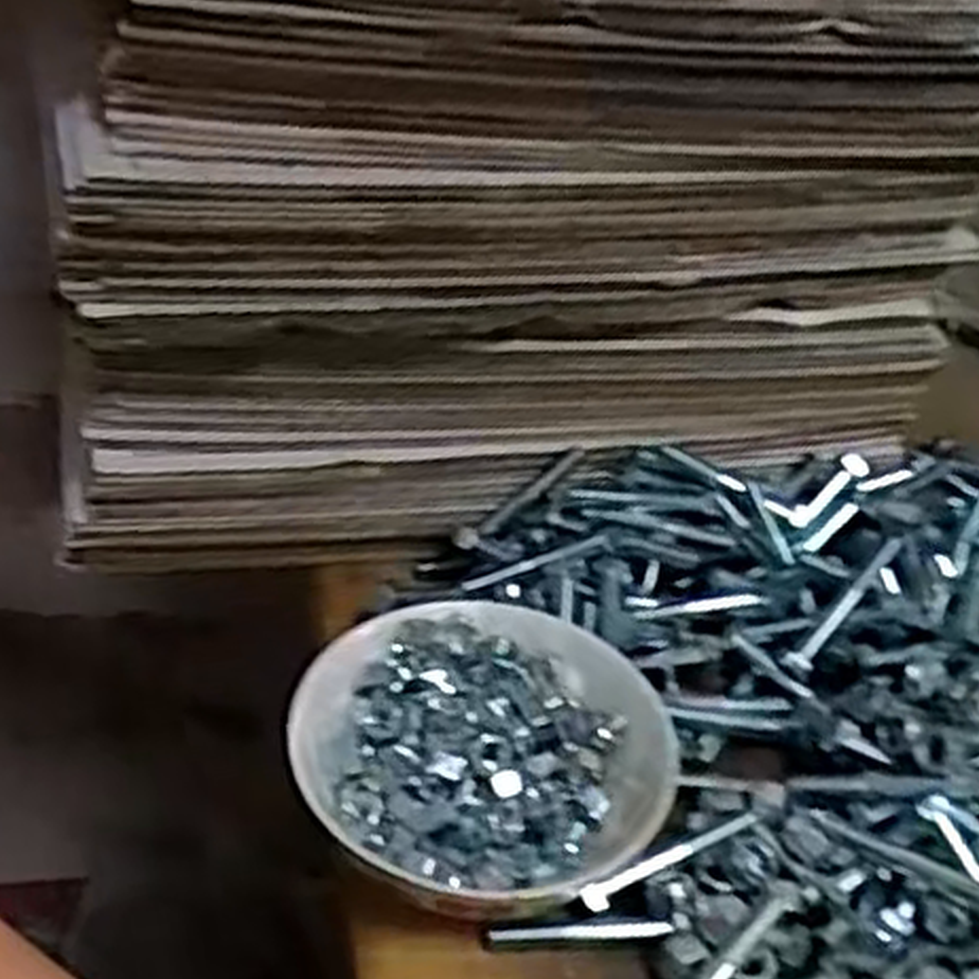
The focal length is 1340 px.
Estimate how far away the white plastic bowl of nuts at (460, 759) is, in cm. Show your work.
Edge pixels: (286, 755), (681, 755)
Real size: about 14.3 cm
Size in the image = 681 - 286 = 395 px
Depth = focal length * real size / size in the image = 1340 * 14.3 / 395 = 48.5 cm
